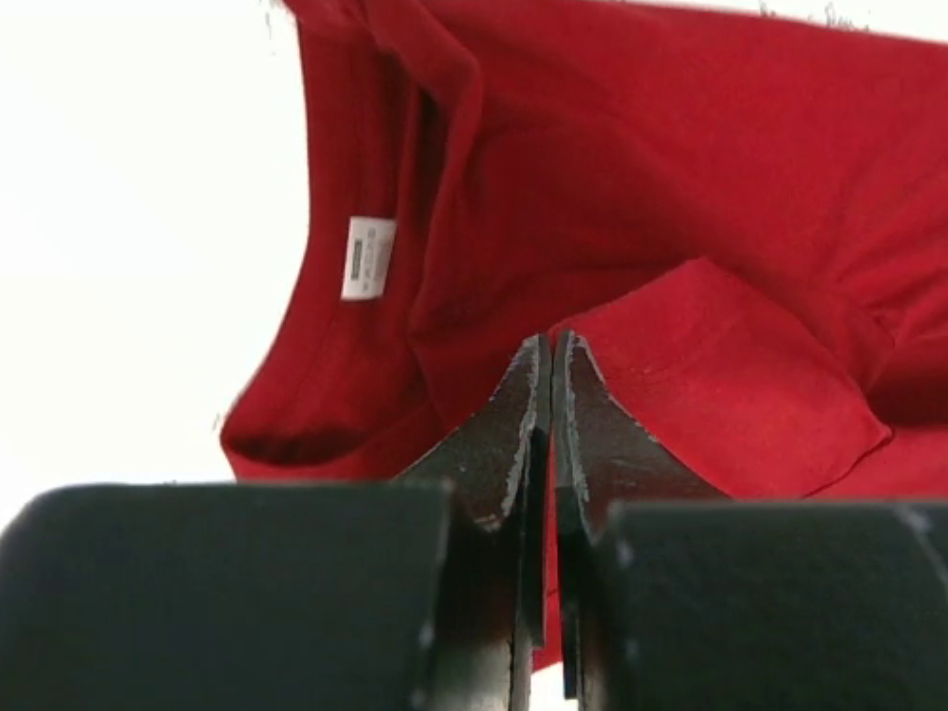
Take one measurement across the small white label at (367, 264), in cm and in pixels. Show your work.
True size ~ 2.6 cm
Edge pixels: (363, 297), (373, 218)
Size in the image = sqrt((373 - 363)**2 + (297 - 218)**2) = 80 px
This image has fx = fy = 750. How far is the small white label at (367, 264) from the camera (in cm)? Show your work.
Depth = focal length * true size / size in the image = 750 * 2.6 / 80 = 24.4 cm
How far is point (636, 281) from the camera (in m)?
0.273
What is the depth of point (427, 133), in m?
0.237
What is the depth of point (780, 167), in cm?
29.4
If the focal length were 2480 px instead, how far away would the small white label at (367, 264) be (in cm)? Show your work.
Depth = focal length * true size / size in the image = 2480 * 2.6 / 80 = 80.6 cm
